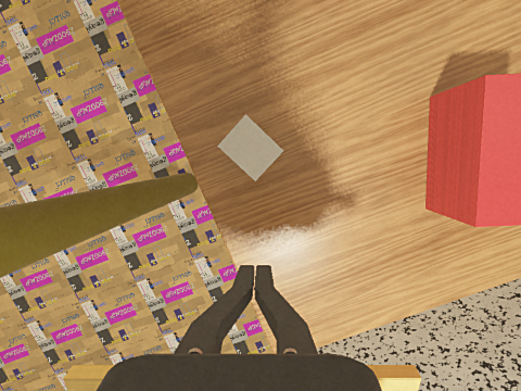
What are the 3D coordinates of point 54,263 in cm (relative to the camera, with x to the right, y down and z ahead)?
(-89.3, 29.8, 120.5)

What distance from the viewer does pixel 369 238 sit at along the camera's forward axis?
0.759 ft

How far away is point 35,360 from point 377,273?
1707 mm

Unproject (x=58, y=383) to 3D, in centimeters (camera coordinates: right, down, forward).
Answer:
(-94.8, 88.6, 129.9)

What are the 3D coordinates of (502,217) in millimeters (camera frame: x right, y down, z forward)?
(159, 15, 162)

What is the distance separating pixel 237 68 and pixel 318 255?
0.176 metres

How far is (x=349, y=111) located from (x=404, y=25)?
0.078m

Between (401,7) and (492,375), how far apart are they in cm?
44.9

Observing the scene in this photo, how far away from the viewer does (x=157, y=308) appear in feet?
3.950

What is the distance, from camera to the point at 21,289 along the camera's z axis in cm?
123.6

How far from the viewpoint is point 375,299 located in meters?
0.240

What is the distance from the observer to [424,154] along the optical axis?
21.7cm

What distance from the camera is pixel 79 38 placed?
1.053 m

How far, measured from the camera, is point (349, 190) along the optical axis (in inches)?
8.91

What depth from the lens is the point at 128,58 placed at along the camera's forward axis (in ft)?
3.445

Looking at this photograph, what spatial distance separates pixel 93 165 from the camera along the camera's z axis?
112.5 cm
